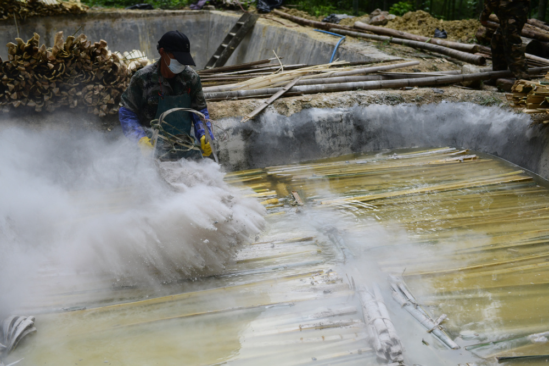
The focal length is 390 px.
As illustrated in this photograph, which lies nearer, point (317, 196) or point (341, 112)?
point (317, 196)

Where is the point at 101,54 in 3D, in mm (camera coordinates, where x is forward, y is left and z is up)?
(4613, 2048, 1515)

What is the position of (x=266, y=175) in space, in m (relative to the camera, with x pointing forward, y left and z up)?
(4.87, 0.10, 0.09)

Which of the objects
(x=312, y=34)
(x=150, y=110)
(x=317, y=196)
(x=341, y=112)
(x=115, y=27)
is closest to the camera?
(x=150, y=110)

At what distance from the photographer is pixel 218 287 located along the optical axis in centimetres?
297

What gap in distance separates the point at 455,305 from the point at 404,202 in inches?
60.8

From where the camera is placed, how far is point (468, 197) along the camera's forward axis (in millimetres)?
4141

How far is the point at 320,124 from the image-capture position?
5.26m

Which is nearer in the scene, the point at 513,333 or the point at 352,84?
the point at 513,333

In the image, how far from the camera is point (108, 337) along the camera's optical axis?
100.0 inches

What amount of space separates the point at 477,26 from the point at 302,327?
925 centimetres

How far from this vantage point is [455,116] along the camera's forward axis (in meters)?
5.51

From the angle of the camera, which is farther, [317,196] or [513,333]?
[317,196]

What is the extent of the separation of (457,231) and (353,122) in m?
2.30

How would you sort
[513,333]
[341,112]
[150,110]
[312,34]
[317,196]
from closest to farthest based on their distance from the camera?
1. [513,333]
2. [150,110]
3. [317,196]
4. [341,112]
5. [312,34]

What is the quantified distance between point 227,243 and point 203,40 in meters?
10.1

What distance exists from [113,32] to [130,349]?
1054cm

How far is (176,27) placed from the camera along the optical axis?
1145 centimetres

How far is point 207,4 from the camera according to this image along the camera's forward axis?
1250cm

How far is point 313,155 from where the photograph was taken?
534 centimetres

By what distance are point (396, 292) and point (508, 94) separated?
3389 mm

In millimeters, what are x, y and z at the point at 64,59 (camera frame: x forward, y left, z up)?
(4461, 2400, 1409)

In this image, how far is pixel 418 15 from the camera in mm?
9891
